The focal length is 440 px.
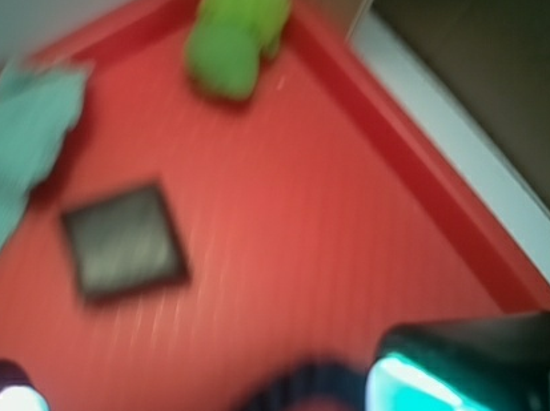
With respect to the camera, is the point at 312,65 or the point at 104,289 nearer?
the point at 104,289

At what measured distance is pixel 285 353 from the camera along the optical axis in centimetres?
18.9

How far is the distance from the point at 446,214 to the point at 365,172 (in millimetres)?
43

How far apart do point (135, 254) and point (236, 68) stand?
94mm

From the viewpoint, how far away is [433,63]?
0.818 feet

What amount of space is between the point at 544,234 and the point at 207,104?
0.602ft

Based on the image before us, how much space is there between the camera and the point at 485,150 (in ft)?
0.794

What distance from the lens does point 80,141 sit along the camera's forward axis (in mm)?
200

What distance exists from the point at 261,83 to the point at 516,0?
0.118 metres

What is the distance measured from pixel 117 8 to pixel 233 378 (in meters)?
0.185

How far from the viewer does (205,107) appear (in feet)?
0.713

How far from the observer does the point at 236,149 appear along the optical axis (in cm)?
21.3

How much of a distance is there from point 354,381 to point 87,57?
0.635 feet

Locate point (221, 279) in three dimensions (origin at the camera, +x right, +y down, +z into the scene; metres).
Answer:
(-0.023, 0.033, 0.193)

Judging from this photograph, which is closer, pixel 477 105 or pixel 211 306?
pixel 211 306

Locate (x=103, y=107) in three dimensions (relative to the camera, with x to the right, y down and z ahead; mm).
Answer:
(-83, -49, 208)

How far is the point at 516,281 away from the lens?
0.676ft

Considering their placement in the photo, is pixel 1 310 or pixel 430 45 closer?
pixel 1 310

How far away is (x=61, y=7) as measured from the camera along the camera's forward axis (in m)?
0.195

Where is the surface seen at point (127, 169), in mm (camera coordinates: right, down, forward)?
(-68, -17, 201)

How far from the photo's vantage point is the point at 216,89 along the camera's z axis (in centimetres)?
22.1
